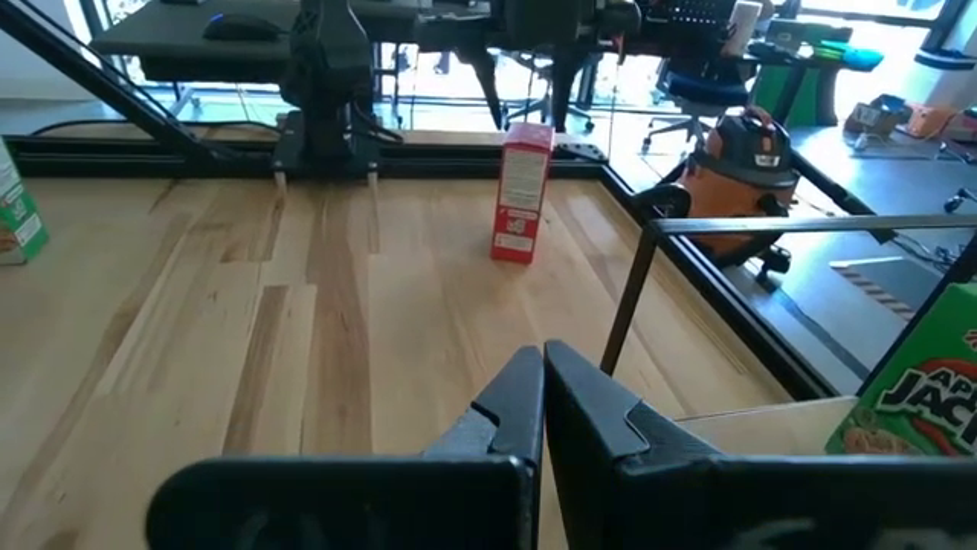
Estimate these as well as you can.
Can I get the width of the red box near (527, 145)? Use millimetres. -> 42
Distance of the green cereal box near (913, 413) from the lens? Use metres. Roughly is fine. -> 0.24
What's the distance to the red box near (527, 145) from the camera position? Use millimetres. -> 437
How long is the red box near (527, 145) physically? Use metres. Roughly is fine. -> 0.13
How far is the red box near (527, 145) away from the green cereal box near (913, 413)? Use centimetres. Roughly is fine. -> 32
